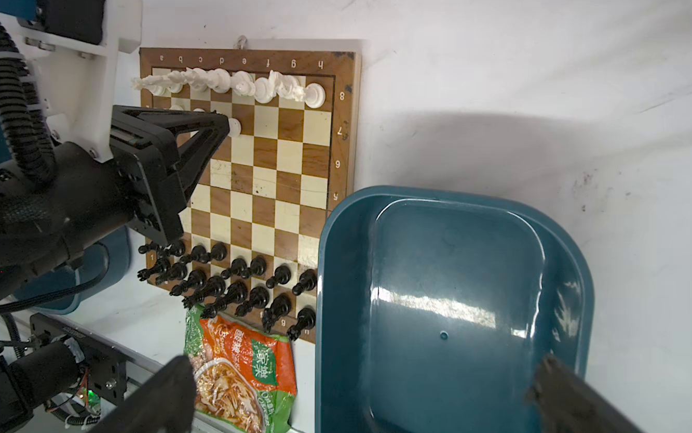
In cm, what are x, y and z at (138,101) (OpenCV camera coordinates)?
(-22.7, -12.1, 38.5)

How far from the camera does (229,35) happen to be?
31.7 centimetres

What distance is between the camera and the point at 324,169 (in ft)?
0.946

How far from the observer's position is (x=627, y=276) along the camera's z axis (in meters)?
0.226

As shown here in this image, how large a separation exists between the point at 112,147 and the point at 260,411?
293mm

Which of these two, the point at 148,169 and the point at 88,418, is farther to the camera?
the point at 88,418

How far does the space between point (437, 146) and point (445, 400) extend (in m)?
0.196

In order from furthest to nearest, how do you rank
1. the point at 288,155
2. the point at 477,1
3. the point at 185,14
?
1. the point at 185,14
2. the point at 288,155
3. the point at 477,1

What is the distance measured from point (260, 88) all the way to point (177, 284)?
0.220 metres

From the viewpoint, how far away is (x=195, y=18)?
0.329 metres

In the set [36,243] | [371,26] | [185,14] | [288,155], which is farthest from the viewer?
[185,14]

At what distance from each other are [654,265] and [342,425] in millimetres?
254

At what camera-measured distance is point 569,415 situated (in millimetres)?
82

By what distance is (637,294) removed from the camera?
22.7 cm

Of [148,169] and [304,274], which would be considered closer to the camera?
[148,169]

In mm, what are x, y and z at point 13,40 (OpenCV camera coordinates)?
(-163, -82, 172)

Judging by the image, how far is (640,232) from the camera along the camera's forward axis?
0.712 ft

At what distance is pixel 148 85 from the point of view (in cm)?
33.7

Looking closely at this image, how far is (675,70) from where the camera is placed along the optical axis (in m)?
0.190

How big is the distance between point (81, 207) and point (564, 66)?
302mm

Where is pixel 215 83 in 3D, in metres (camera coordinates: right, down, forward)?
(-0.115, -0.111, 0.305)

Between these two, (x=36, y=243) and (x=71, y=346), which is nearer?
(x=36, y=243)

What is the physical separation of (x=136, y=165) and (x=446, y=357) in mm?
257
